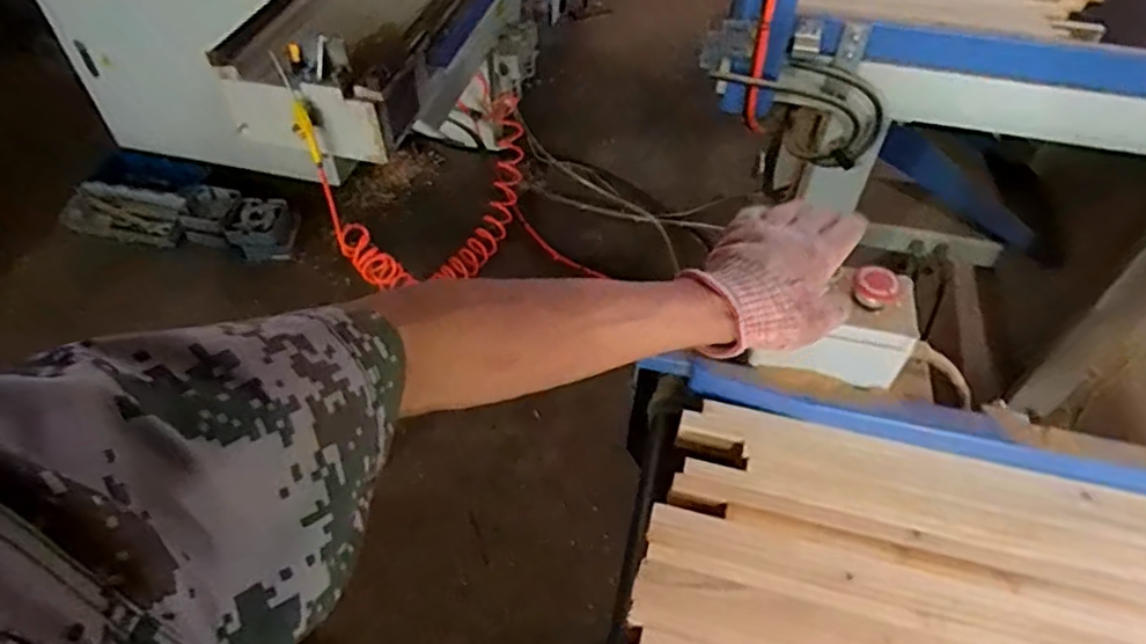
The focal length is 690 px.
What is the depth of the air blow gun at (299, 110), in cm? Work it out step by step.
Edge pixels: (270, 52), (327, 184)
Physical size ≈ 28.9 cm
Size in the image = √((327 − 270)² + (184 − 52)²) = 144 px
Depth = focal length × physical size / size in the image = 690 × 28.9 / 144 = 138.5 cm
